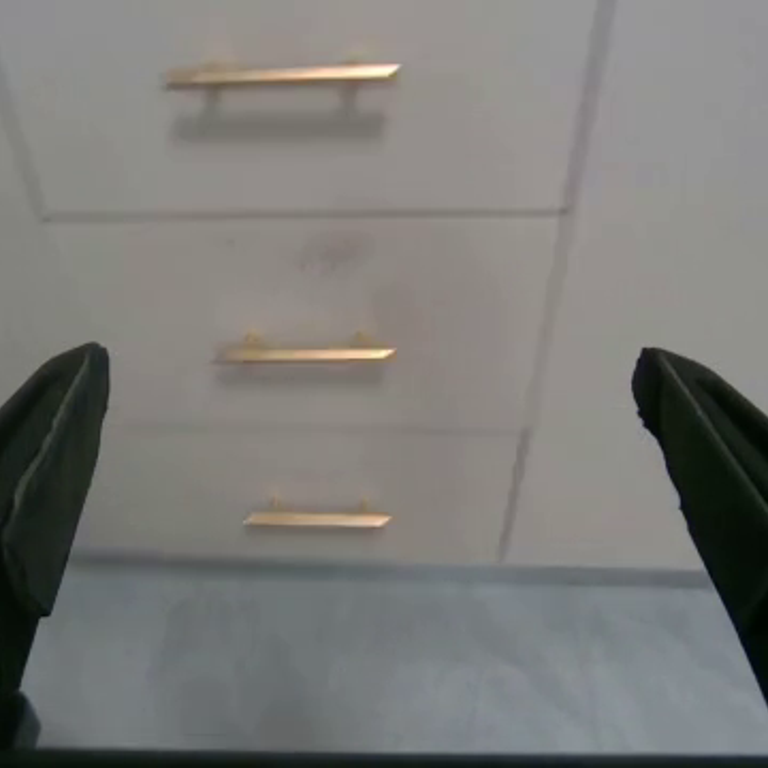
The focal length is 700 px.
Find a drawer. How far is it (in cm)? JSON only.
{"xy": [444, 139], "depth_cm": 46.2}
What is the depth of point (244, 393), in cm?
62.5
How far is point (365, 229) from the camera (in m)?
0.509
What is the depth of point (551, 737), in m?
0.715
